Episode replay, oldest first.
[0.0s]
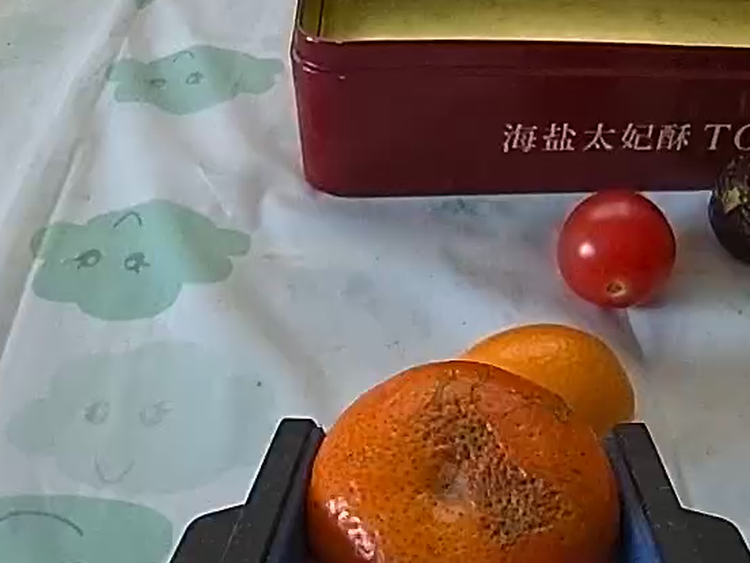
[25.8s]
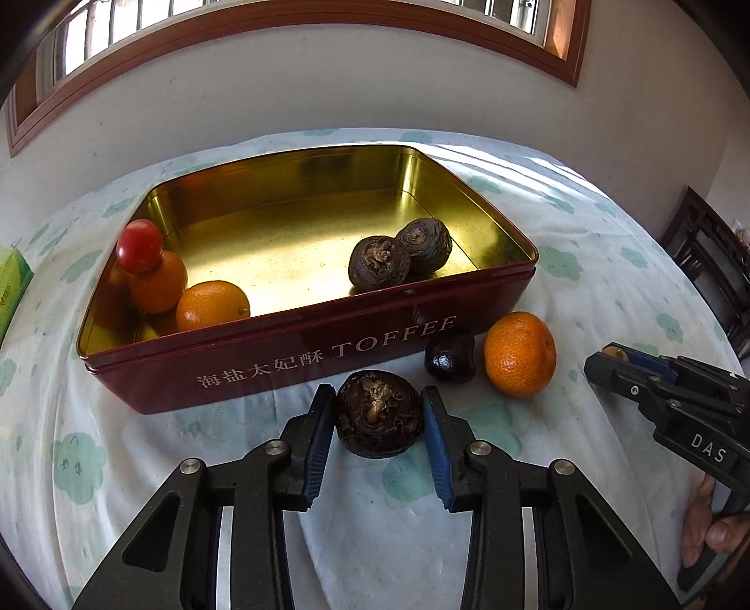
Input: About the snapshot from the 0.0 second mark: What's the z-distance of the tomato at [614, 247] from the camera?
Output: around 20 cm
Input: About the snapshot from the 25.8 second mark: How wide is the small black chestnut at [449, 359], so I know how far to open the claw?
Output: around 2 cm
